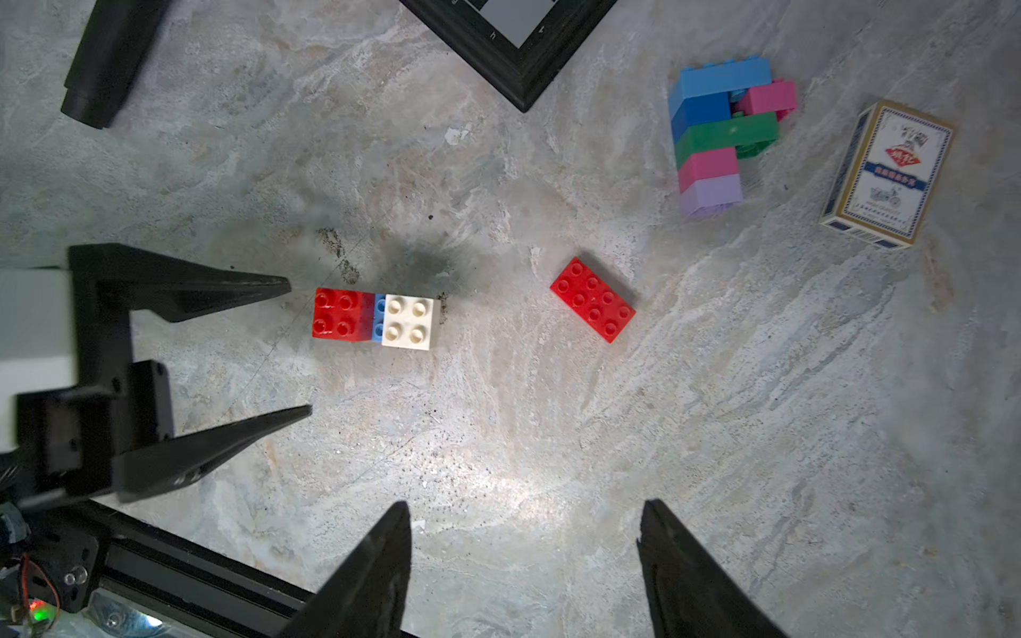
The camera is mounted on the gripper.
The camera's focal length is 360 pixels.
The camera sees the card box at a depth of twenty-seven centimetres.
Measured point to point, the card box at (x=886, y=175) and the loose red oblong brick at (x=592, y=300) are twenty-three centimetres apart.
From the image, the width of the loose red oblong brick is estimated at three centimetres.
